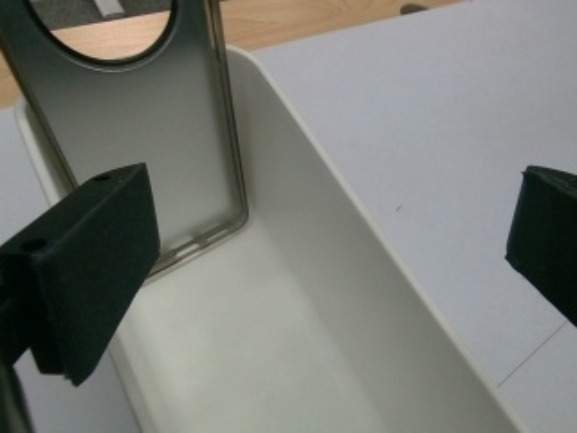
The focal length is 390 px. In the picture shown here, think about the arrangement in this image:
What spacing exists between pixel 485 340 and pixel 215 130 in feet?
0.64

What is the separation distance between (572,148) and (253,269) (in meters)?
0.30

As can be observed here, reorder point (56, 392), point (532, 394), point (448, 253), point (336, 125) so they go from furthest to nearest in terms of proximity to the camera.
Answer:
1. point (336, 125)
2. point (448, 253)
3. point (532, 394)
4. point (56, 392)

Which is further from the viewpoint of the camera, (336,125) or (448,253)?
(336,125)

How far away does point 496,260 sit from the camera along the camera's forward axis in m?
0.26

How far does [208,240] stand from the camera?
22.6cm

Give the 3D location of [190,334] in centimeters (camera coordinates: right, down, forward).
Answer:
(-4.9, 6.0, 19.9)

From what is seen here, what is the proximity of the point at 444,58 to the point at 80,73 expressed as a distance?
0.33 metres

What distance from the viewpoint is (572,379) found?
0.22 metres

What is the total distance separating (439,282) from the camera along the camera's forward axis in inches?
9.47

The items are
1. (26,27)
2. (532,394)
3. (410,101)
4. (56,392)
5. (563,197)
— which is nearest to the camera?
(563,197)

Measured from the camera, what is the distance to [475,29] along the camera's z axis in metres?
0.41

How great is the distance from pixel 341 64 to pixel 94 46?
0.21 m

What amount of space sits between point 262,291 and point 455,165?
0.600 feet

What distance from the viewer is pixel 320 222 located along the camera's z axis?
0.17 metres

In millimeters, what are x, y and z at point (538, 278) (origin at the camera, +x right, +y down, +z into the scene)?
(55, 14, 82)

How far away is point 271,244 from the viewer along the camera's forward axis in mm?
229

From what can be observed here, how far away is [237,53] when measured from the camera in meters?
0.18

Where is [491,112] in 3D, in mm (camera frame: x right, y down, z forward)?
(181, -92, 338)

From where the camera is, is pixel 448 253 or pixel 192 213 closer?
pixel 192 213

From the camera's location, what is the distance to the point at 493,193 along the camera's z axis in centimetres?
28.7

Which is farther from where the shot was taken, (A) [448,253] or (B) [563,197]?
(A) [448,253]

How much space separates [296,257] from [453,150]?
176 millimetres
